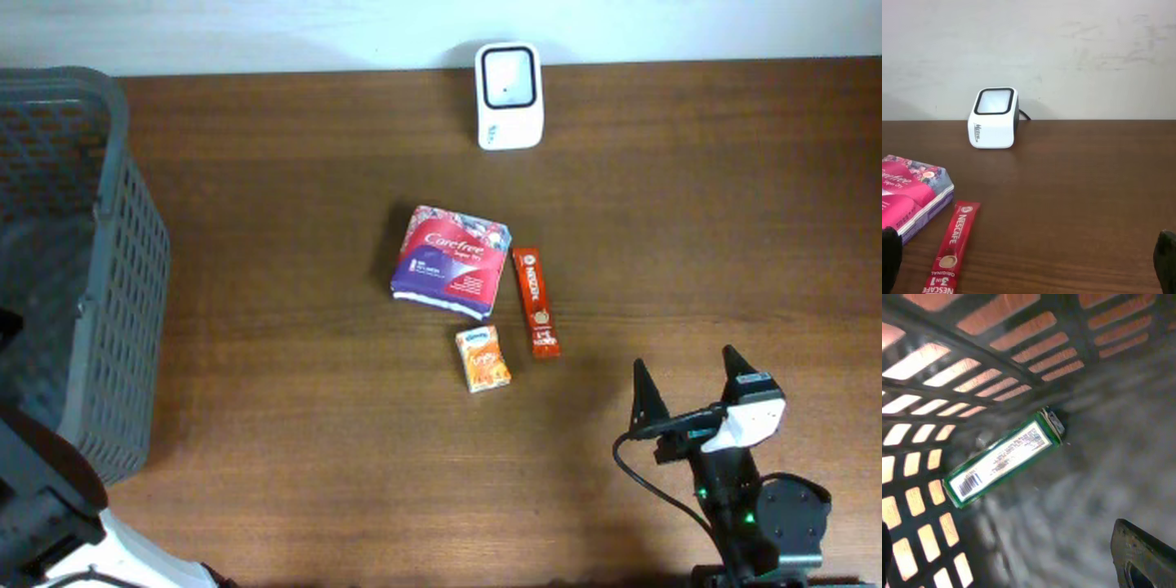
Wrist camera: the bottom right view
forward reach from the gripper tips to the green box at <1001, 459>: 8 cm.
